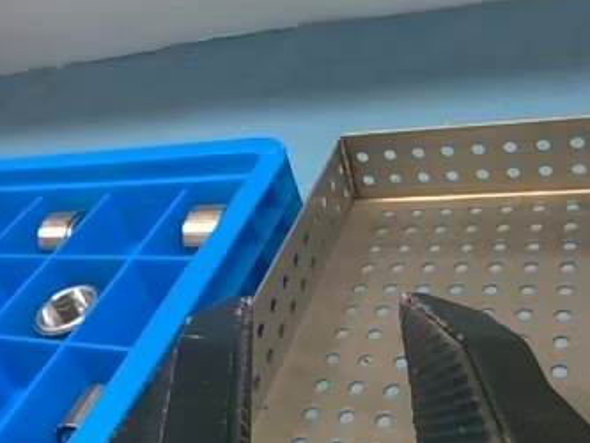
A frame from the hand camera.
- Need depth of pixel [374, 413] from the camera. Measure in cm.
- About 28.7 cm
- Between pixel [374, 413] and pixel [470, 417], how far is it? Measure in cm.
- About 22.2 cm
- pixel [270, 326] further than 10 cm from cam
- Yes
